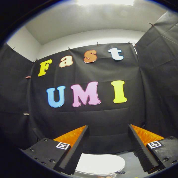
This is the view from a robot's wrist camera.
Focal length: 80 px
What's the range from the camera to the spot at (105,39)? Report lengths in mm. 1649 mm.
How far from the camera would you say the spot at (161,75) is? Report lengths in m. 0.583 m.
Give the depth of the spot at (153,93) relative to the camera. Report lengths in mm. 740 mm.
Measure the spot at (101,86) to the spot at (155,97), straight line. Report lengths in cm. 67.5 cm.
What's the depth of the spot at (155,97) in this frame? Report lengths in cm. 69.3 cm.
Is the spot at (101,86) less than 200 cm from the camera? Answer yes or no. Yes.
